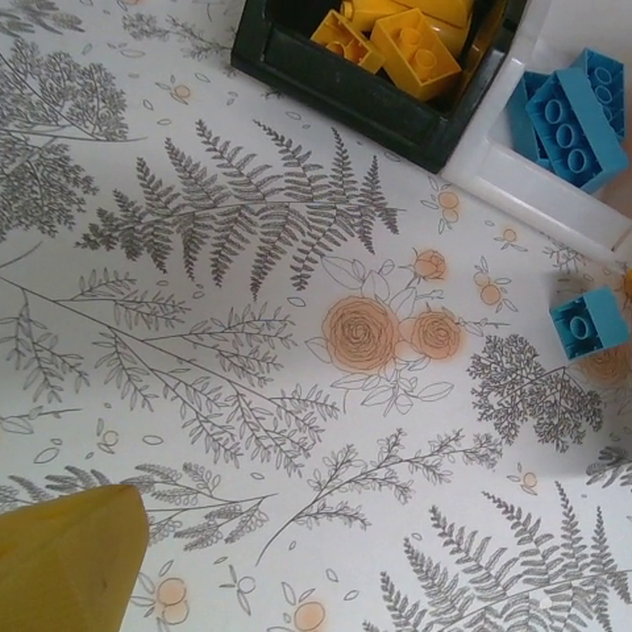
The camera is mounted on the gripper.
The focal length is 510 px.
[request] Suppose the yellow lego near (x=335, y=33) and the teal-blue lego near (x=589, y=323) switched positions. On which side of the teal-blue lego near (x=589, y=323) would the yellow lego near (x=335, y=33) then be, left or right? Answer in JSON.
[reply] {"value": "right"}
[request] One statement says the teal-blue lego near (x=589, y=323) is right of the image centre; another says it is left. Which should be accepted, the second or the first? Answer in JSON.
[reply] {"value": "the first"}
